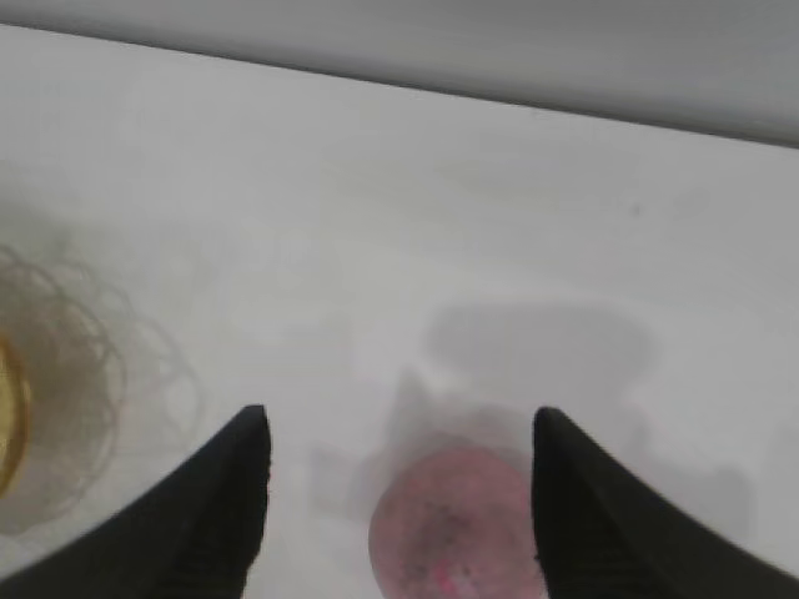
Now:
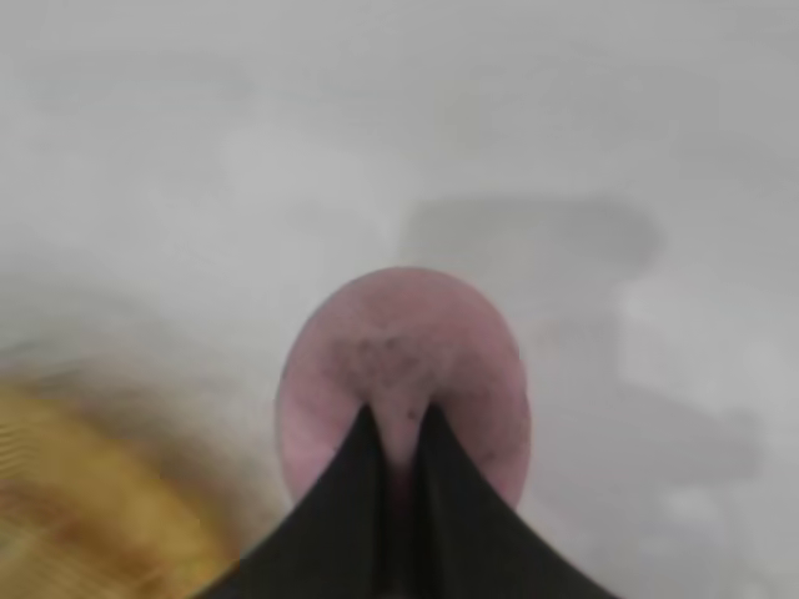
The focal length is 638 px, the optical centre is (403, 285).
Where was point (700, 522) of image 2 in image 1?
out of view
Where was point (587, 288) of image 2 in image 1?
[474, 423]
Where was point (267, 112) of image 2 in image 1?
[203, 314]
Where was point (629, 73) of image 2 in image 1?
[477, 248]
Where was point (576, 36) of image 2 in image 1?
[432, 226]
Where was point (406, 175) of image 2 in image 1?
[318, 349]
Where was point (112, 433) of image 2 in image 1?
out of view
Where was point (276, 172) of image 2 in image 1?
[214, 361]
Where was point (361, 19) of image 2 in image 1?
[270, 233]
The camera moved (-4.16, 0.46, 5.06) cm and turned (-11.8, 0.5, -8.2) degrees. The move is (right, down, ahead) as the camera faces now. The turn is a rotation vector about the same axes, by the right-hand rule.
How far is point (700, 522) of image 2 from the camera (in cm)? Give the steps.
Match in image 1: out of view, so can't triangulate
Depth ≈ 21.8 cm
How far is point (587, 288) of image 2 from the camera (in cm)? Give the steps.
Match in image 1: (474, 423)
Lens distortion: small
Without the rotation = (474, 423) rotated by (11.8, -0.5, 8.2) degrees = (456, 298)
Disparity in x = 456 − 587 = -131 px
Pixels from centre = 456 − 403 = 53 px
Depth = (focal length × move right − pixels from centre × move ahead) / disparity = (638 × (-4.16) − 53 × 5.06) / (-131) = (-2654.08 − 268.18) / (-131) = -2922.26 / (-131) = 22.3 cm
